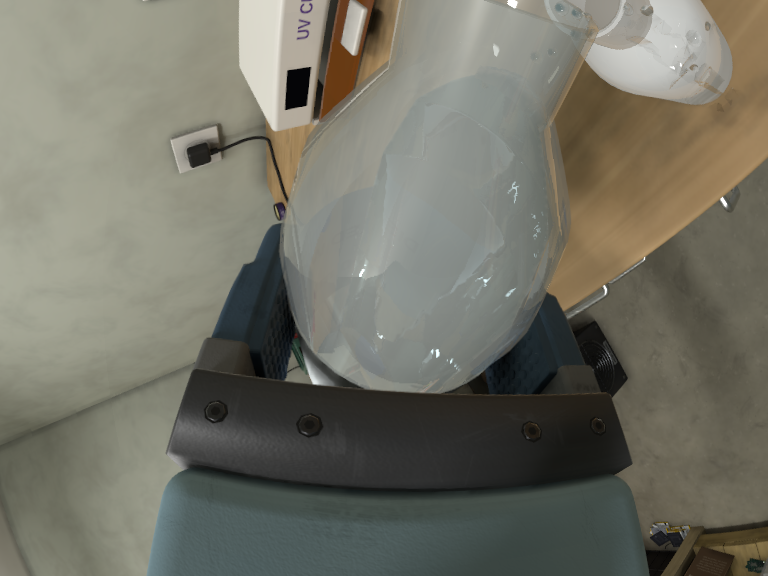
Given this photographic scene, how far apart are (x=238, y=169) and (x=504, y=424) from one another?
0.704 meters

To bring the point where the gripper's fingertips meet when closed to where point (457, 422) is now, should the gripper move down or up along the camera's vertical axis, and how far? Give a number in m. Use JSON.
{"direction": "down", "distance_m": 0.030}

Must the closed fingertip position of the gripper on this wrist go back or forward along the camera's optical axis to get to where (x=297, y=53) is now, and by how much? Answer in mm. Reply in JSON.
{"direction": "forward", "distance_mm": 89}

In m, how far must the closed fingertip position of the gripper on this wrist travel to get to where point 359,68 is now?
0.224

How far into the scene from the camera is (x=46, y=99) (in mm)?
280

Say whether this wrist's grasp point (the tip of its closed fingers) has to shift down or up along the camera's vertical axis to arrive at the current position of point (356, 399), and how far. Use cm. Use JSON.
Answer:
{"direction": "down", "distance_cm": 2.5}

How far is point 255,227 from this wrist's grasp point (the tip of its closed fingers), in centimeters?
78.9

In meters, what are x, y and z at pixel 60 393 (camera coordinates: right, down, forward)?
(-1.208, 0.394, 0.908)

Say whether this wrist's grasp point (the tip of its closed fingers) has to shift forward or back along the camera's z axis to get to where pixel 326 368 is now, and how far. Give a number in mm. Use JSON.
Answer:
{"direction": "back", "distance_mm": 35}

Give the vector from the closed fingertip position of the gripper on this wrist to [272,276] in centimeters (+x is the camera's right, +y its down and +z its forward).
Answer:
(-3.6, 0.1, -3.6)

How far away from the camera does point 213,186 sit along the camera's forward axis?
25.17 inches

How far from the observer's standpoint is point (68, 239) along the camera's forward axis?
1.632 ft

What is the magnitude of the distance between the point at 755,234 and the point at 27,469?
2.649m

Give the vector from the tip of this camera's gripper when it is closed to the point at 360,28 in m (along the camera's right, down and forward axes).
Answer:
(-0.021, -0.174, 0.069)

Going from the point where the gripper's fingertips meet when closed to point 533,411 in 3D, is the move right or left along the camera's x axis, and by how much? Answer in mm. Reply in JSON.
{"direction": "right", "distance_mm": 26}

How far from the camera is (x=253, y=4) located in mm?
215

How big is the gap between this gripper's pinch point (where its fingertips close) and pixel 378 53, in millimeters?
203

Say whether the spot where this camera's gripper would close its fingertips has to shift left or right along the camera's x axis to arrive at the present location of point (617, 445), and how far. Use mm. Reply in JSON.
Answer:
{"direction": "right", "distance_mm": 46}

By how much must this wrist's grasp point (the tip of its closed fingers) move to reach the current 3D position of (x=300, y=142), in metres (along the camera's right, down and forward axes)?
(-0.118, -0.193, 0.318)

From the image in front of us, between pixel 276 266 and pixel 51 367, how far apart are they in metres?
1.240
